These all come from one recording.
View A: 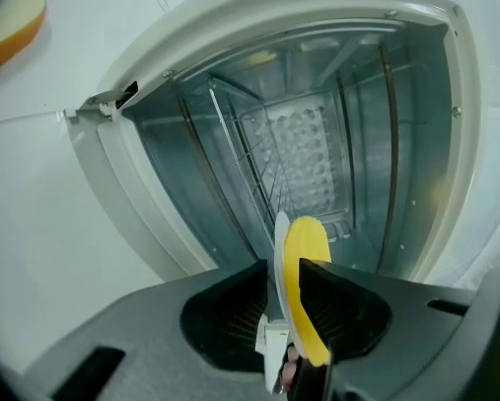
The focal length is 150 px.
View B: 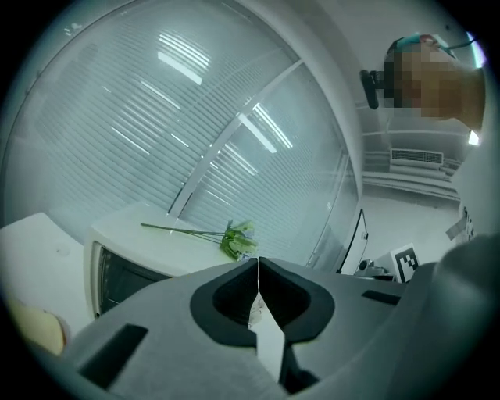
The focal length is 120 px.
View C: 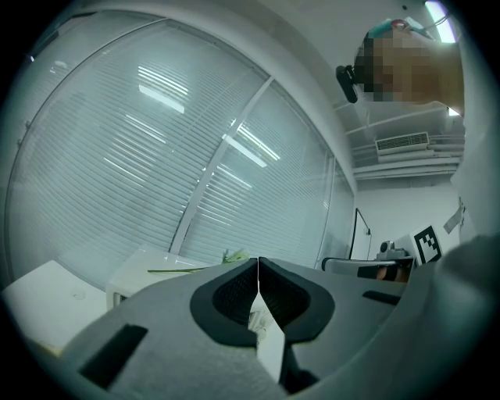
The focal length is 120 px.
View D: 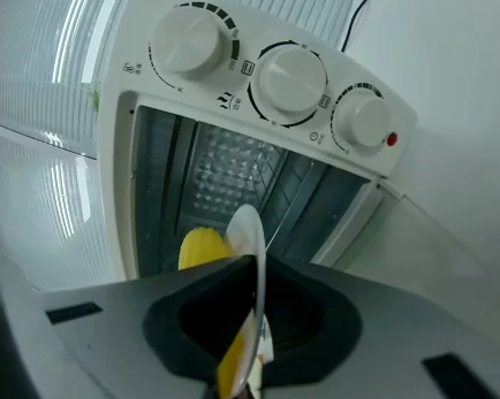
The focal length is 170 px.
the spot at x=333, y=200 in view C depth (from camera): 115.7 cm.
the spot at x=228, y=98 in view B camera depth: 38.9 cm.
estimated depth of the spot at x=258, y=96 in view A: 18.8 cm.
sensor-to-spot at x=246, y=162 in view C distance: 57.8 cm.
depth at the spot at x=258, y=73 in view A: 9.7 cm.
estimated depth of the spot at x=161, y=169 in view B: 32.9 cm.
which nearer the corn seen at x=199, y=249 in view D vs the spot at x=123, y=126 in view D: The spot at x=123, y=126 in view D.
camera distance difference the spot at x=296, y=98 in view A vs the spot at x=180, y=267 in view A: 9.2 cm.
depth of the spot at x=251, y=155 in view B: 50.3 cm.
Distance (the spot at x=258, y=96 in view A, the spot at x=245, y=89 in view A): 6.4 cm.
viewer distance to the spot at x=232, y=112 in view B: 41.3 cm.
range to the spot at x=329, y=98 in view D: 10.0 cm.
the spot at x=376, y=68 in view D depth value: 18.2 cm.
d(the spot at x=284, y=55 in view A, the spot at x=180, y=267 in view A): 19.8 cm.
